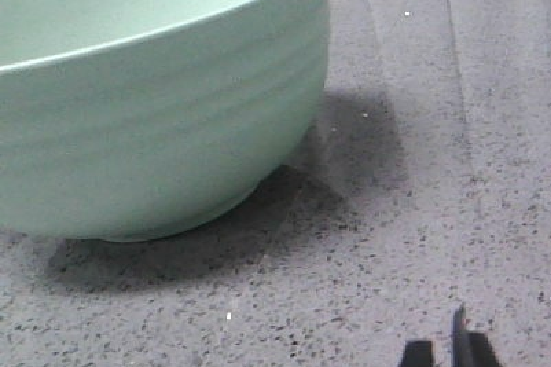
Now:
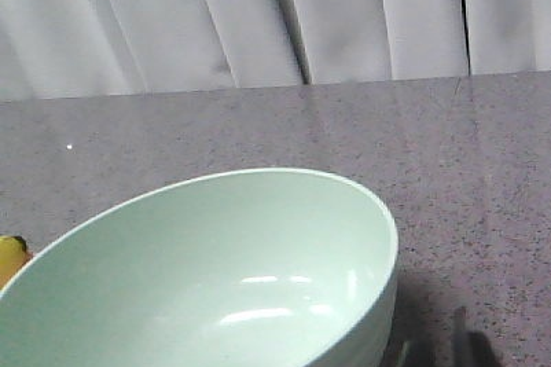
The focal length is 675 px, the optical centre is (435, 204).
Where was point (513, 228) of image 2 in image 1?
[481, 52]
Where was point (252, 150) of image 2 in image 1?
hidden
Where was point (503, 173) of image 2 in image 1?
[473, 17]
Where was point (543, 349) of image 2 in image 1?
[510, 129]
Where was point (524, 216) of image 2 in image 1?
[494, 43]
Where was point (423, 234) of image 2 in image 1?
[383, 63]
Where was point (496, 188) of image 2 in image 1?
[465, 27]
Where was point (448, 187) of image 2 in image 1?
[413, 31]
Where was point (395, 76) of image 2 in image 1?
out of view
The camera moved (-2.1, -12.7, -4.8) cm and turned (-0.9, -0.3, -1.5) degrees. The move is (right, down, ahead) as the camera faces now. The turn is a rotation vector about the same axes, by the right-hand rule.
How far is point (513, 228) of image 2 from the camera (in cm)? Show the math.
Match in image 1: (481, 52)
Lens distortion: small
Corrected for the turn = (481, 52) rotated by (0.9, 0.3, 1.5) degrees = (489, 42)
Disparity in y = 42 - 228 = -186 px
Pixels from centre = 42 - 204 = -162 px
Depth = (focal length · move down - pixels from centre · move ahead) / disparity = (675 · (-12.7) - (-162) · (-4.8)) / (-186) = (-8572.5 - 777.6) / (-186) = -9350.1 / (-186) = 50.3 cm
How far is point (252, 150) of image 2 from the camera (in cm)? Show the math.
Match in image 1: hidden, so can't triangulate
Estimated depth ≈ 66.9 cm
